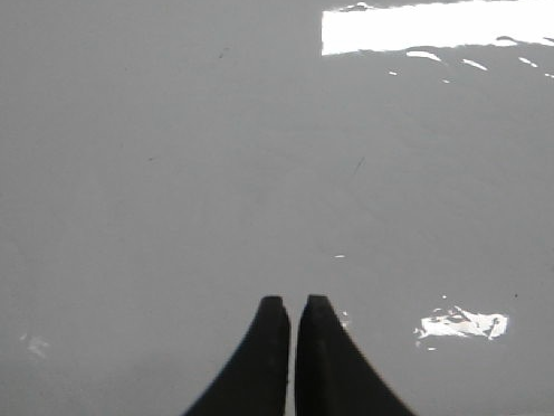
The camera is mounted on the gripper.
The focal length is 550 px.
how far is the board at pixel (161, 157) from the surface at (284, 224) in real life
73 mm.
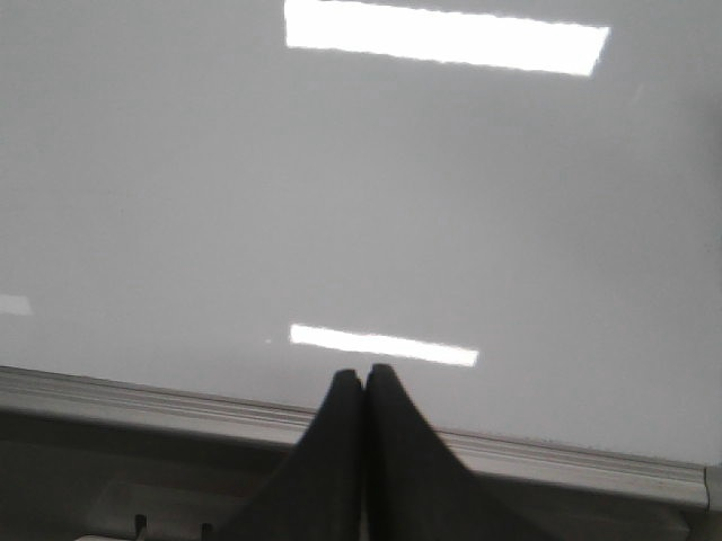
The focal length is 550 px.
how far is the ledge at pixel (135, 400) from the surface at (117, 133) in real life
133 mm.
